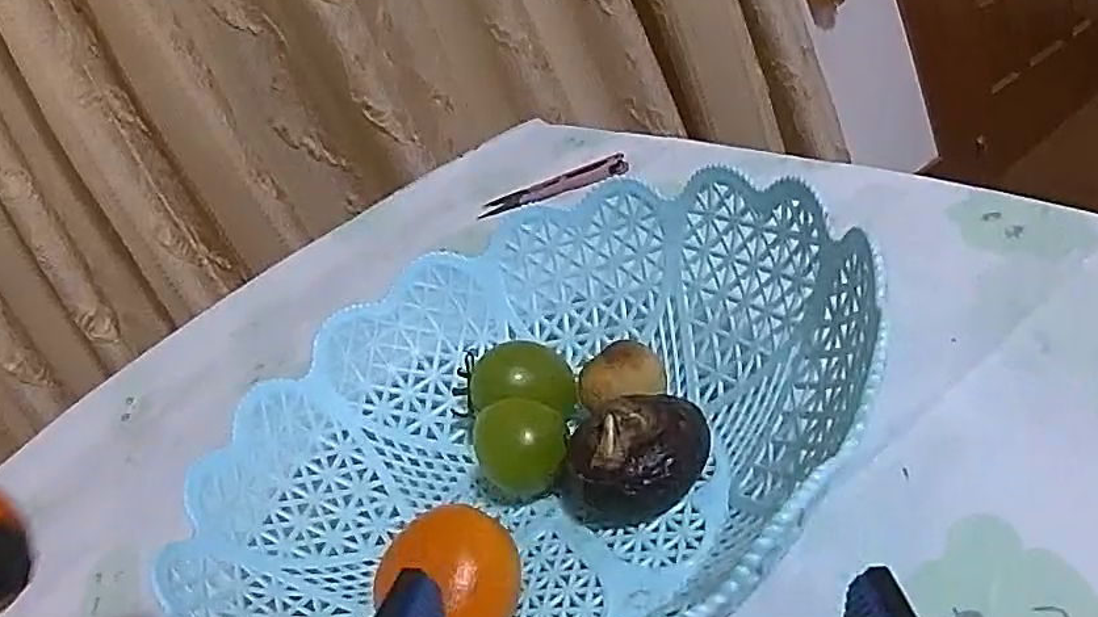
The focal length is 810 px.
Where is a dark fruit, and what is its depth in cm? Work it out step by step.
Position in the image: (635, 453)
Edge pixels: (565, 463), (707, 457)
Span in pixels = √((707 − 565)² + (463 − 457)²) = 142 px
Actual span ≈ 3.8 cm
Distance = focal length × actual span / span in pixels = 810 × 3.8 / 142 = 21.7 cm
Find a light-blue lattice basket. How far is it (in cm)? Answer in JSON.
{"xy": [759, 311], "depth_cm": 24.1}
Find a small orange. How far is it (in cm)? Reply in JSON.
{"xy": [460, 549], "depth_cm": 19.3}
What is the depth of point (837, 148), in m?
1.236
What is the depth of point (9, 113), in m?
0.666
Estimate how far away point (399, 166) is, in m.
0.897
